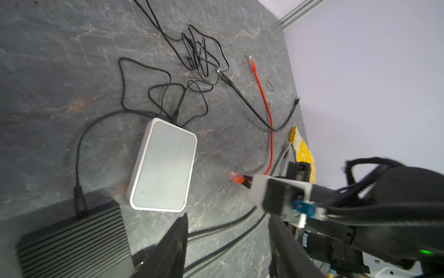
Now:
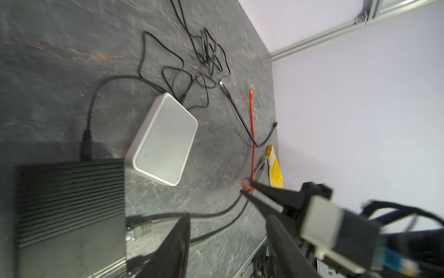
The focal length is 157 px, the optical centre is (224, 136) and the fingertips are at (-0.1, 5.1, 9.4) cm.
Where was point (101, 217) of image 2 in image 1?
[107, 266]
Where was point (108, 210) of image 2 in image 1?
[113, 258]
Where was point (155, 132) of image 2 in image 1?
[149, 164]
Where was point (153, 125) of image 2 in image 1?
[145, 158]
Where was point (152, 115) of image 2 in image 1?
[143, 147]
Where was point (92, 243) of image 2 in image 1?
out of view
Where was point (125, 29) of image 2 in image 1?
[98, 64]
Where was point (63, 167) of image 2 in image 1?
[57, 234]
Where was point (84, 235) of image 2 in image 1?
out of view
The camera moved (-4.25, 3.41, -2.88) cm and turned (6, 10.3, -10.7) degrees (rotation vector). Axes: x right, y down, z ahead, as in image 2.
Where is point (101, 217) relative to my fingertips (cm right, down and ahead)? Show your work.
In image 1: (107, 266)
Lens distortion: small
Without the rotation = (107, 266) rotated by (-6, -10.3, 10.7) degrees = (5, 292)
Shift in x = 5 − 101 = -96 px
Pixels from centre = 5 − 224 = -219 px
Depth = (focal length × move right − pixels from centre × move ahead) ÷ shift = (157 × (-4.25) − (-219) × (-2.88)) ÷ (-96) = (-667.25 − 630.72) ÷ (-96) = -1297.97 ÷ (-96) = 13.5 cm
Right of the camera ≈ -10.6 cm
Down from the camera ≈ 6.5 cm
Offset = (right, down, depth) − fingertips = (-10.6, 6.5, 13.5) − (-0.1, 5.1, 9.4) = (-10.5, 1.4, 4.1) cm
Would the fingertips close on that exact spot? no
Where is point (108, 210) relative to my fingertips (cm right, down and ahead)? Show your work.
In image 1: (113, 258)
Lens distortion: small
Without the rotation = (113, 258) rotated by (-6, -10.3, 10.7) degrees = (18, 281)
Shift in x = 18 − 108 = -90 px
Pixels from centre = 18 − 224 = -206 px
Depth = (focal length × move right − pixels from centre × move ahead) ÷ shift = (157 × (-4.25) − (-206) × (-2.88)) ÷ (-90) = (-667.25 − 593.28) ÷ (-90) = -1260.53 ÷ (-90) = 14.0 cm
Right of the camera ≈ -10.4 cm
Down from the camera ≈ 6.2 cm
Offset = (right, down, depth) − fingertips = (-10.4, 6.2, 14.0) − (-0.1, 5.1, 9.4) = (-10.3, 1.1, 4.6) cm
Would the fingertips close on that exact spot? no
